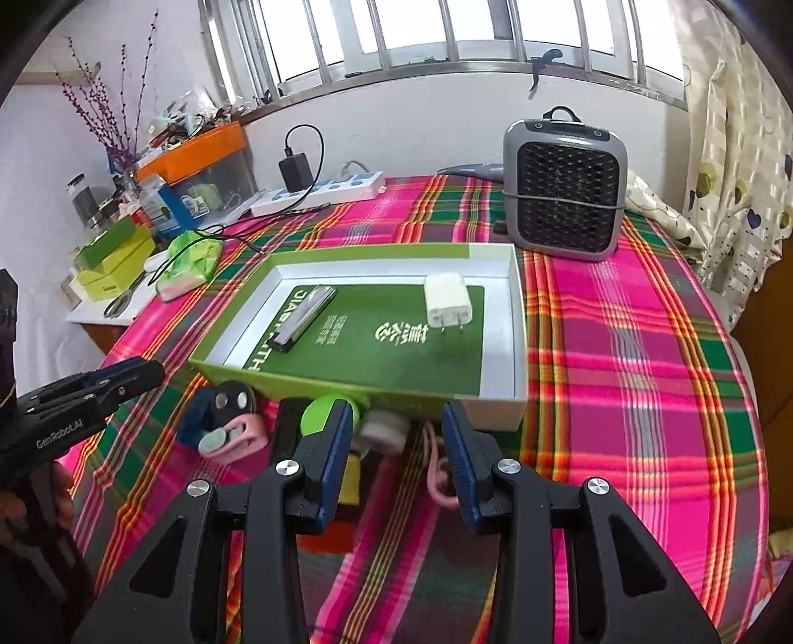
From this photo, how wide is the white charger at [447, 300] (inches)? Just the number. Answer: 1.3
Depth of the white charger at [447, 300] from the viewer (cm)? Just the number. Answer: 21.6
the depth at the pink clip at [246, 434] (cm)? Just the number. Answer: 16.7
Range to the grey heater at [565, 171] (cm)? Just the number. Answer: 19.9
